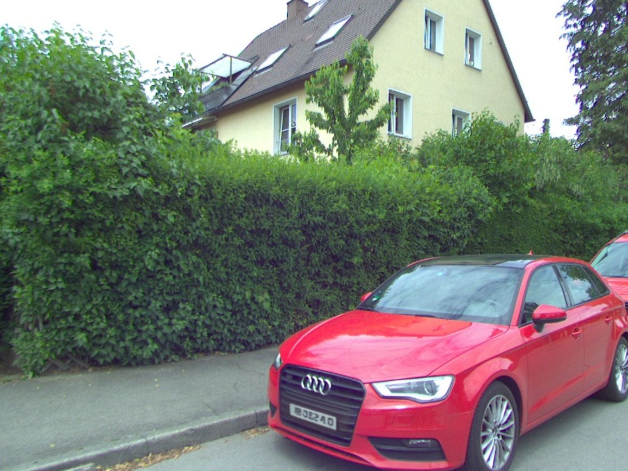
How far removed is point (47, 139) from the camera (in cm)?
536

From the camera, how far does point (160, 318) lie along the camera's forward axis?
19.4ft

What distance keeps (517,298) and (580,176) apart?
8.88 meters

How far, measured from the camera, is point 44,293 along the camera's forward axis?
5.23 m

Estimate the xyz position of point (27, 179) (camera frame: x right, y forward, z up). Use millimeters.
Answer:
(-2671, 4902, 505)

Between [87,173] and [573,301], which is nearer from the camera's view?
[573,301]

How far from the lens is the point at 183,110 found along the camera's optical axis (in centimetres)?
681

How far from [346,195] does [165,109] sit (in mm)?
2626

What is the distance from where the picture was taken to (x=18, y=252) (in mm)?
5382

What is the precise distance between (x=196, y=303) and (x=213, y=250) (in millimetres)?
618

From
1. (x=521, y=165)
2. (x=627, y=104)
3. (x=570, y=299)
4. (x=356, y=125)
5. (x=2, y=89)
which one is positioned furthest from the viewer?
(x=627, y=104)

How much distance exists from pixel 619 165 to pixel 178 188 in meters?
14.7

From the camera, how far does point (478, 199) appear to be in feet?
31.9

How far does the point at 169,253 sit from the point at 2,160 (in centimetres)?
185

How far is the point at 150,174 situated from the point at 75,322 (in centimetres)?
163

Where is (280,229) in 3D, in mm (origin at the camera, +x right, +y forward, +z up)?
(-430, 6718, 74)

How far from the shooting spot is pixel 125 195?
5436mm

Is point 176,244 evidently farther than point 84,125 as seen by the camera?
Yes

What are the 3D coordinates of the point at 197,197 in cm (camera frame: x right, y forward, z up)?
(-128, 585, 40)

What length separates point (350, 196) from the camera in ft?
25.1

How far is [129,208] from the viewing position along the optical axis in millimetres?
5518

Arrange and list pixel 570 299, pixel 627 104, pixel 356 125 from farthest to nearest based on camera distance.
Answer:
pixel 627 104, pixel 356 125, pixel 570 299

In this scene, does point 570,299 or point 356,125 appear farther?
point 356,125
